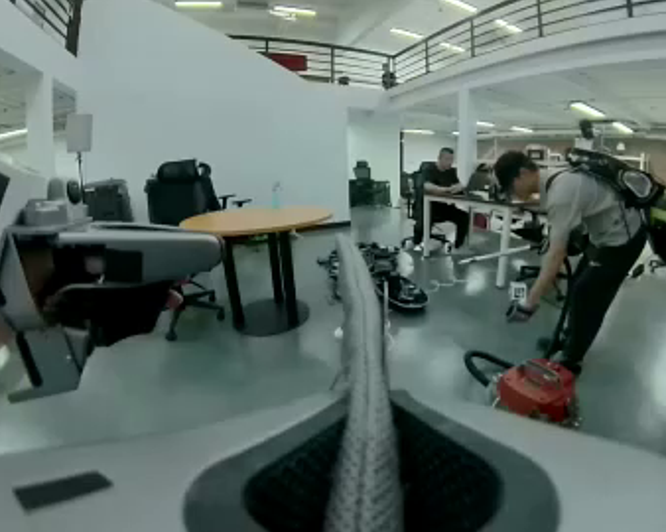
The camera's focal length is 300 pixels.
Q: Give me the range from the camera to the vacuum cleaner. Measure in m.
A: 0.77m.
